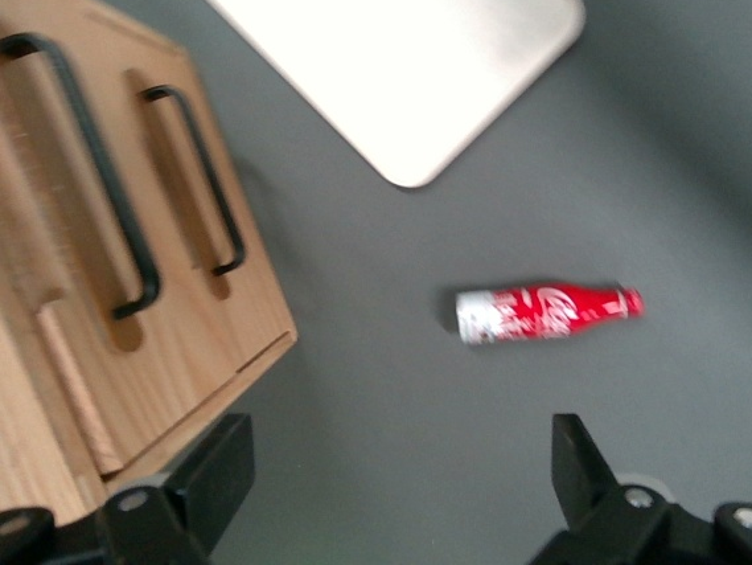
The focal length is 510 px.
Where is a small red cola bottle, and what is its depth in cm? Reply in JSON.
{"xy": [557, 310], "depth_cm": 52.0}
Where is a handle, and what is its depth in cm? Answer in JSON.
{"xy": [42, 45], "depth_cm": 28.8}
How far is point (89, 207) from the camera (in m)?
0.31
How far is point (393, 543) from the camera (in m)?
0.61
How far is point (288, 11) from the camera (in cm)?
54.2
